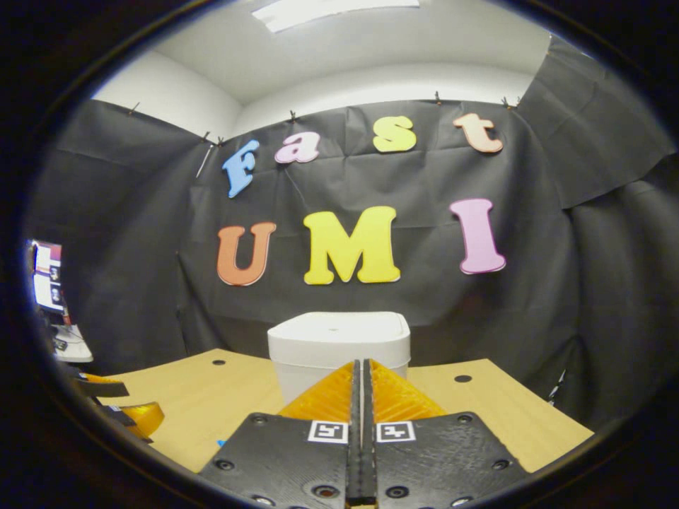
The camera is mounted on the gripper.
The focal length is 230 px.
> The point at 199,158 nearer to the lens than the point at 542,342?
No.
> In the actual world, the point at 275,155 is how far from the point at 322,179? (Unit: millimetres) A rough figure will do.
356 mm.
> What's the z-distance of the point at 316,275 from the camera? (Unit: millimetres) A rough figure will do.
832 mm.
> Which is closer to the camera if you compare the point at 552,293 and the point at 275,155?
The point at 552,293.
> Say the depth of the point at 322,179. (Unit: millimetres) A rough figure will do.
913 mm.
> Next, the distance between the point at 552,293 and the point at 542,342. (Unit: millimetres) A rough figure will do.
219 mm.
> how far away is the point at 453,131 from the camera in this shot
(Unit: millimetres) A rough figure will do.
764 mm.
